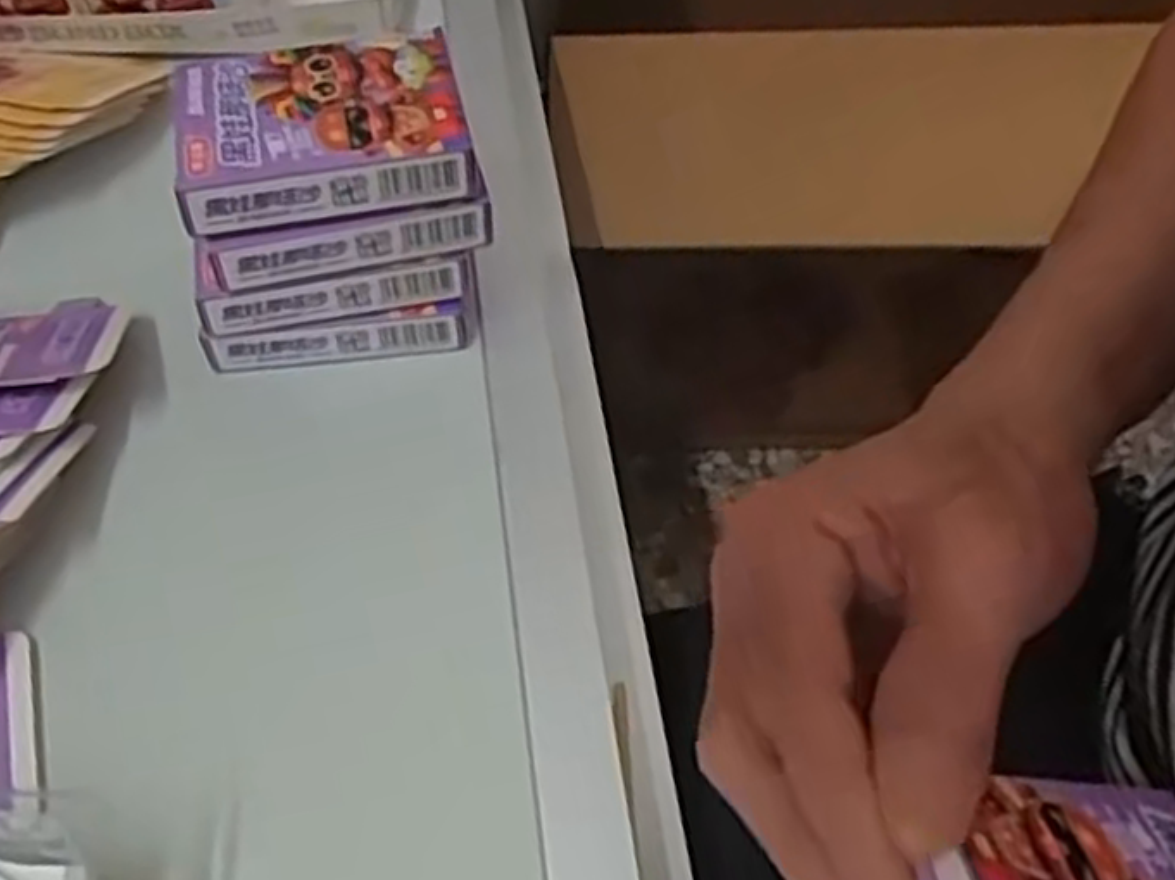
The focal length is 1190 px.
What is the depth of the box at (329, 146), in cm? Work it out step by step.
Edge pixels: (175, 155), (464, 115)
Actual span ≈ 9.3 cm
Span in pixels = √((464 − 175)² + (155 − 115)²) = 292 px
Depth = focal length × actual span / span in pixels = 1190 × 9.3 / 292 = 37.9 cm
